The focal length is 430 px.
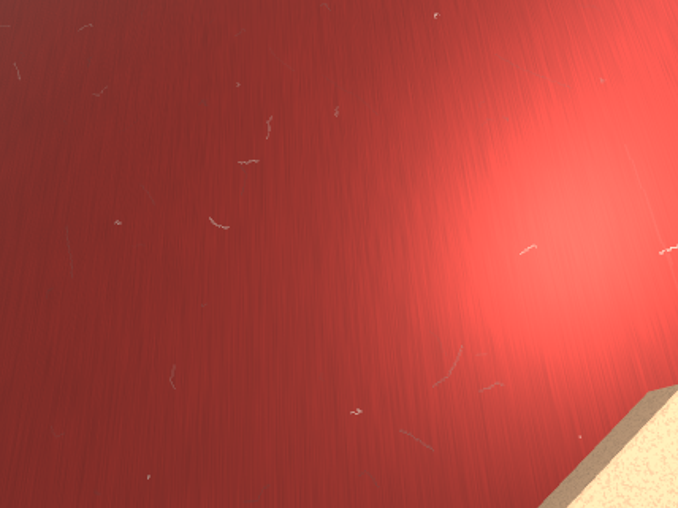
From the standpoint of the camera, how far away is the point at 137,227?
218mm

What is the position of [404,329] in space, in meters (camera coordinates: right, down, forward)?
(0.026, 0.030, 0.165)

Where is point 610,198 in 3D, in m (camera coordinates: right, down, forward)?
(0.108, -0.021, 0.165)

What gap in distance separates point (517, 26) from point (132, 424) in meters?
0.245

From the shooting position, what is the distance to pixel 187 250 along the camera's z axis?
205 millimetres

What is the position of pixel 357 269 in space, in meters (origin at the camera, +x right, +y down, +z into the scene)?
(0.009, 0.007, 0.180)

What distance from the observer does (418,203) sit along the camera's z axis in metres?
0.185

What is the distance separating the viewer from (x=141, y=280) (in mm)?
205

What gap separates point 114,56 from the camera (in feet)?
0.890

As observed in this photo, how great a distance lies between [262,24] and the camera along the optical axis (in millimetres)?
253

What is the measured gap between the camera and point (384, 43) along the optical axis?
22.6 centimetres

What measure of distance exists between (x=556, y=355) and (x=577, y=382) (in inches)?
0.45

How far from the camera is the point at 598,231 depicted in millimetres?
161

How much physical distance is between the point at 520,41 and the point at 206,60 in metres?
0.160

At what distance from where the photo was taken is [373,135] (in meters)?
0.206
